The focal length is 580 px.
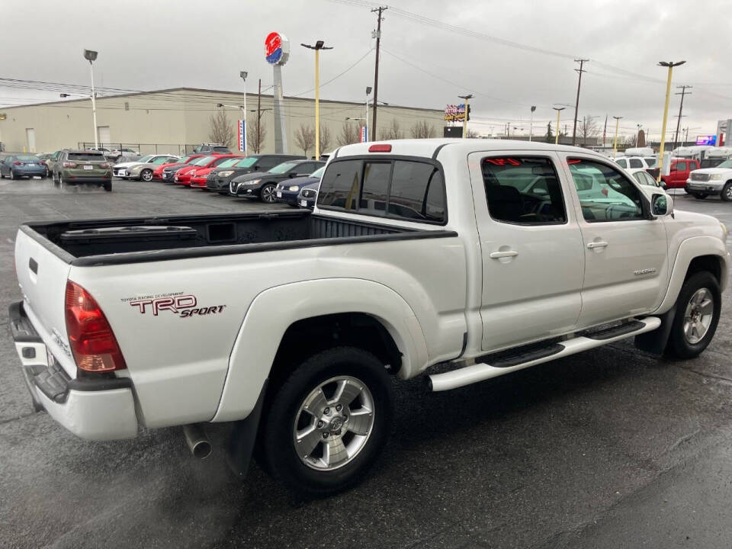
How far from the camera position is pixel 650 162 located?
31297 millimetres

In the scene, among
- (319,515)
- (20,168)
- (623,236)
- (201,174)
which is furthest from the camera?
(20,168)

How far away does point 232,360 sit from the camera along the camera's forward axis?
2.67 meters

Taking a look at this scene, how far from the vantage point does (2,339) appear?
18.6ft

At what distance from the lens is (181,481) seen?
332 cm

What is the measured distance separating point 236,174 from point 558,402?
20.7 metres

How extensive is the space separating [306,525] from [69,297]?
1592 mm

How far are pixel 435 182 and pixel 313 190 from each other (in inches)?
545

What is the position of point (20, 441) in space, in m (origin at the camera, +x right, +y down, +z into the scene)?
(-2.23, 1.08, 3.73)

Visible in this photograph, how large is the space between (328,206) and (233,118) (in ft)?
255

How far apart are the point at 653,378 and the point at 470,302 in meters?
2.39

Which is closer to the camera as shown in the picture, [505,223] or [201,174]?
[505,223]

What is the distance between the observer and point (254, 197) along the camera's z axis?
830 inches

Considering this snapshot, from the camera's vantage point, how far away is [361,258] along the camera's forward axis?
10.0ft

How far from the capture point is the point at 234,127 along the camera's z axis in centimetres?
7688

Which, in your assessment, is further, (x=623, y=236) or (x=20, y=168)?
(x=20, y=168)

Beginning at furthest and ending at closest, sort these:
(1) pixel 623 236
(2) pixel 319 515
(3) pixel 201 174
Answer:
(3) pixel 201 174 > (1) pixel 623 236 > (2) pixel 319 515

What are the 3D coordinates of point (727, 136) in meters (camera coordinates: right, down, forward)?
(41.50, -15.87, 66.06)

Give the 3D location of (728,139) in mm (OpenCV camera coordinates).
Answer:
(41387, -15363, 65750)

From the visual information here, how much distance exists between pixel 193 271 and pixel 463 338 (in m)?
1.72

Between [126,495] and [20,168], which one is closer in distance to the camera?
[126,495]

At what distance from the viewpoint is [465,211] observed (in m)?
3.54

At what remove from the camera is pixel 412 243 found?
3.23 m
